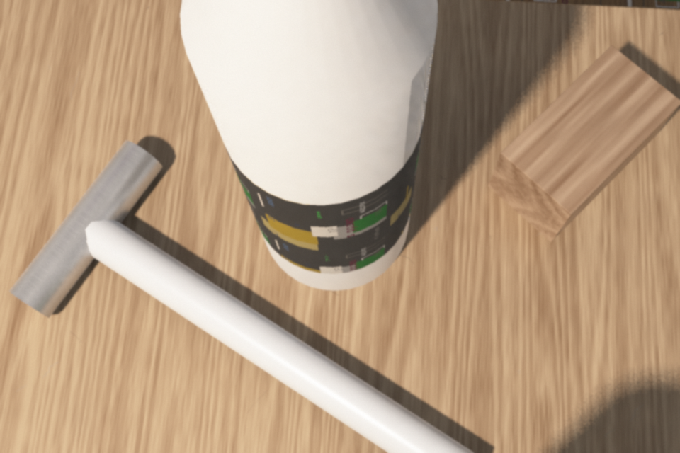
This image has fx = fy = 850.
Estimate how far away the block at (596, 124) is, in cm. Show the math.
True size ≈ 10.5 cm
Endpoints: (514, 209), (647, 74)
Size in pixels = sqrt((647 - 514)^2 + (209 - 74)^2) = 190 px
Depth = focal length * true size / size in pixels = 850 * 10.5 / 190 = 47.0 cm
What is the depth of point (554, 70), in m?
0.537
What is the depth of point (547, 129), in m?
0.468
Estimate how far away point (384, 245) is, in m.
0.445
